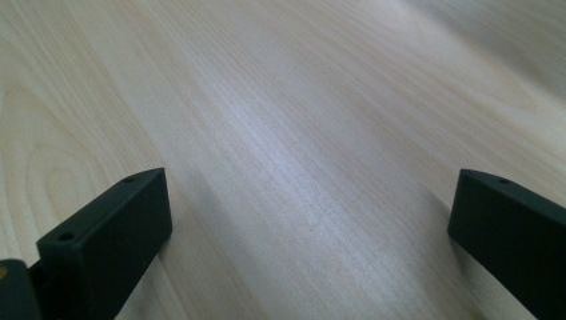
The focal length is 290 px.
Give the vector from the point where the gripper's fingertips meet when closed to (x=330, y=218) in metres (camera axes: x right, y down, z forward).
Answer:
(0.011, 0.017, 0.005)

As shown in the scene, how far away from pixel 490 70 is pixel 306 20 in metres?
0.11

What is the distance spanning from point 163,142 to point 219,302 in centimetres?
7.4

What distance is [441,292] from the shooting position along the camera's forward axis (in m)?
0.10

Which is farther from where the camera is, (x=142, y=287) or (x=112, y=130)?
(x=112, y=130)

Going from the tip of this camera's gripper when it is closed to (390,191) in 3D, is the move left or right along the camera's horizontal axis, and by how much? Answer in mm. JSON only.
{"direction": "right", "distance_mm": 37}

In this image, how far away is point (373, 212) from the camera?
0.12m

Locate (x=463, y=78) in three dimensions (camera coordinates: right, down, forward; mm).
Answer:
(98, -44, 155)

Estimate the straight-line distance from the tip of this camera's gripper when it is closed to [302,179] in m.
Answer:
0.01

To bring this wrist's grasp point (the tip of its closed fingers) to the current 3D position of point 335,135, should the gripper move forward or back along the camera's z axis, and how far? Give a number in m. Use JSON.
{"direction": "forward", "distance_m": 0.024}

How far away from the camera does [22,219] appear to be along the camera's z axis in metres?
0.12

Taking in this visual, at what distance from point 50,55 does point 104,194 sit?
5.33 inches

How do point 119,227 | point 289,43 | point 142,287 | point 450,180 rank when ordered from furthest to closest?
point 289,43 > point 450,180 > point 142,287 > point 119,227

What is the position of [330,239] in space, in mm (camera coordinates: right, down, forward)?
(19, 31, 114)

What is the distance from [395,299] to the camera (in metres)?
0.10

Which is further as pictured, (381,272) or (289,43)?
(289,43)

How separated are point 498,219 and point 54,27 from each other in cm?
23.0

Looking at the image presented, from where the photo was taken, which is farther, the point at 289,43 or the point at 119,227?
the point at 289,43

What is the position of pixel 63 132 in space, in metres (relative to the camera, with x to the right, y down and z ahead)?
(-0.102, -0.013, 0.134)

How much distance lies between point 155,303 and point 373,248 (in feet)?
0.27

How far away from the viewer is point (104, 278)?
62 mm

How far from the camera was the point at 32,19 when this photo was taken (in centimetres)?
17.1

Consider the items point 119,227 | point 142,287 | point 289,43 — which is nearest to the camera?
point 119,227

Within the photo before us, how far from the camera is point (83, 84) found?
148mm

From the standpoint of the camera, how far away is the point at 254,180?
125 millimetres

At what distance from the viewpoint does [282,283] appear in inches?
4.17

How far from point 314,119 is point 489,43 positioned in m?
0.12
